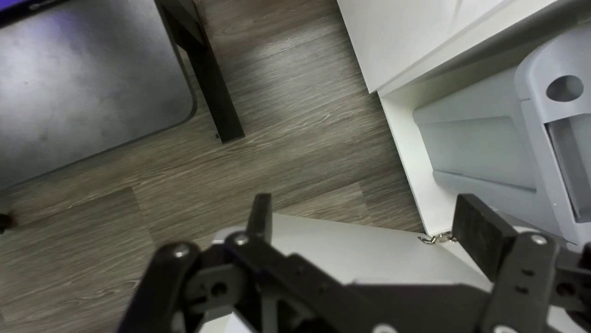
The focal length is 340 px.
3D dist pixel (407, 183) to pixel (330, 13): 62.4 centimetres.
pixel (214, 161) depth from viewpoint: 114.9 centimetres.
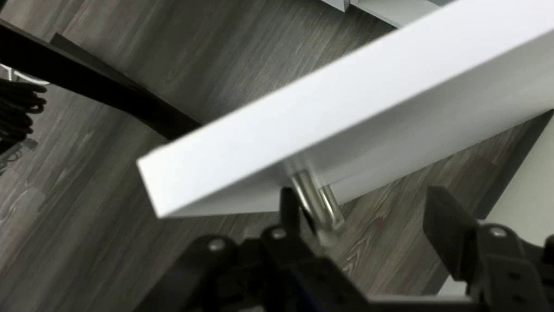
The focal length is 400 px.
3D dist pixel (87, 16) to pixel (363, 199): 91.7 centimetres.
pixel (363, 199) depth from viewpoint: 100.5 centimetres.
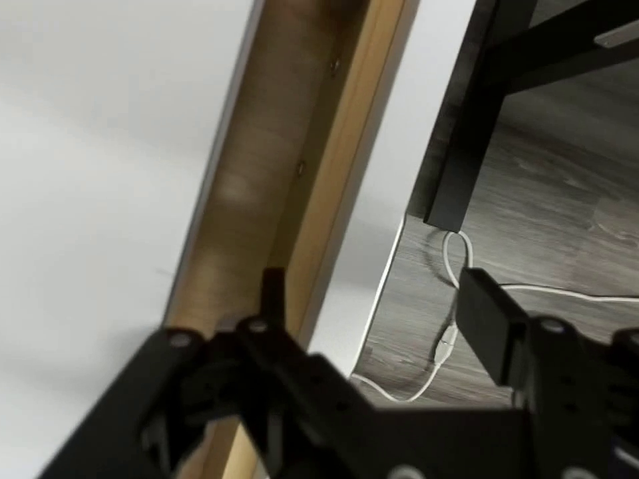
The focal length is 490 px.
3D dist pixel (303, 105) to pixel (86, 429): 22.5 centimetres.
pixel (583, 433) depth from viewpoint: 8.2 centimetres.
